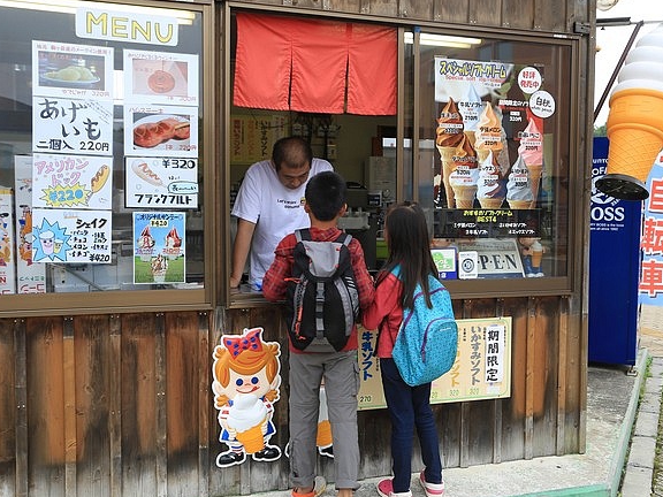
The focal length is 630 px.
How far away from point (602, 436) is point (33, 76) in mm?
4609

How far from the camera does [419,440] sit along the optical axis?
386 cm

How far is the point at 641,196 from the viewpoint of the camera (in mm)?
4223

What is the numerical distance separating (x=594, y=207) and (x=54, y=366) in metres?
5.58

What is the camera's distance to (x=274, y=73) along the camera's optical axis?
3737 millimetres

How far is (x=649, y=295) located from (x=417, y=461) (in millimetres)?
4543

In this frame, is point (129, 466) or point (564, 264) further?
point (564, 264)

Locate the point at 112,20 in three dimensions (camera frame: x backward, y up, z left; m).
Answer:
(-3.42, 1.23, 1.18)

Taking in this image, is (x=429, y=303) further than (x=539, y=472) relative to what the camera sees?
No

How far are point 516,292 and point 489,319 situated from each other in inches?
9.8

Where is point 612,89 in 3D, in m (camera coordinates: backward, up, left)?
(-4.39, 1.11, -1.95)

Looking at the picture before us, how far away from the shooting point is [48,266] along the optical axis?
341cm

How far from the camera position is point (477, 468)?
4.18 metres

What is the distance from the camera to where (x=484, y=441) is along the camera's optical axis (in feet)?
13.9

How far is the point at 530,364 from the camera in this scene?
4.27 metres

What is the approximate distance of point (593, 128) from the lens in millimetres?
4282

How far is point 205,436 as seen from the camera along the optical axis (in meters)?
3.67

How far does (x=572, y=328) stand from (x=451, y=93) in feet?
5.91

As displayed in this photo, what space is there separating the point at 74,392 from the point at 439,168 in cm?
255

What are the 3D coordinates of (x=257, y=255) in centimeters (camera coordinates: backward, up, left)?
(-404, -5, 47)
